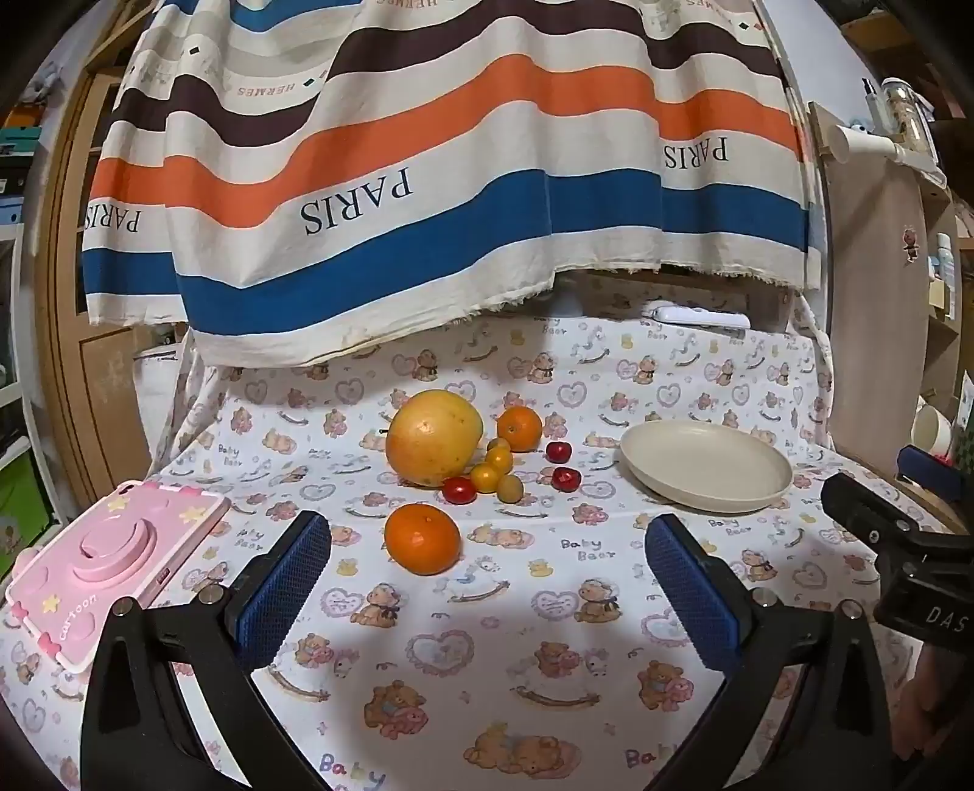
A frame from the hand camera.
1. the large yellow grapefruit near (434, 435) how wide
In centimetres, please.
7.3 centimetres
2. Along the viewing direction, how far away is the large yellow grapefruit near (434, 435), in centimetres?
30.3 centimetres
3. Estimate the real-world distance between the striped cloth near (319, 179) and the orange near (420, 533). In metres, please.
0.346 metres
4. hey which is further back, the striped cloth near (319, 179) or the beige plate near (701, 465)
the beige plate
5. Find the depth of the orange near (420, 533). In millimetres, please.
218 millimetres
